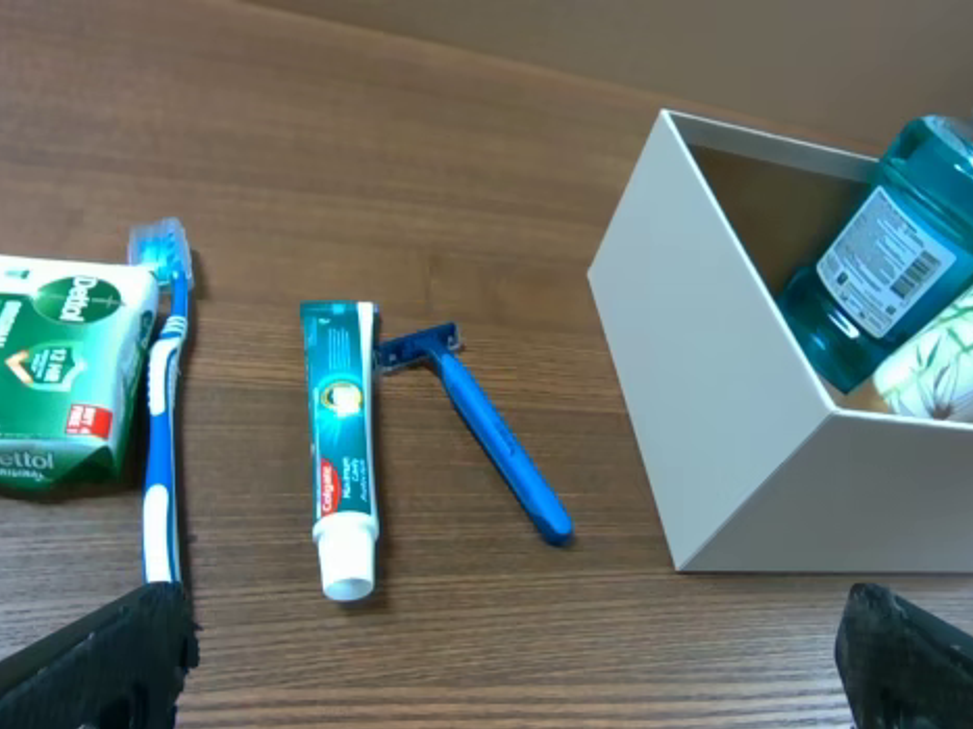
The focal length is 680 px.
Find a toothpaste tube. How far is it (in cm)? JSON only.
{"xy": [338, 323], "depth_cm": 28.9}
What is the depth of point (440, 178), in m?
0.412
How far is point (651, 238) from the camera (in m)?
0.309
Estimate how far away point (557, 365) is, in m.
0.327
